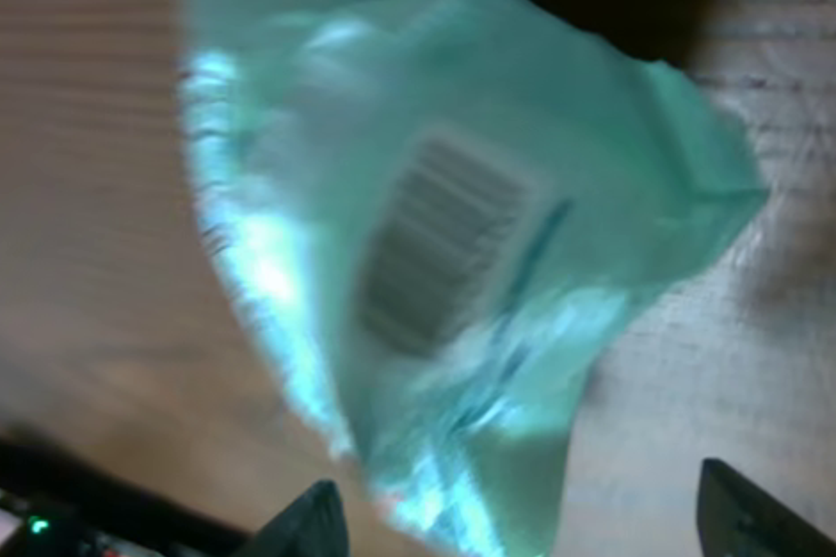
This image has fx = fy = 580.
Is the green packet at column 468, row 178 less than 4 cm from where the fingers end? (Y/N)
N.
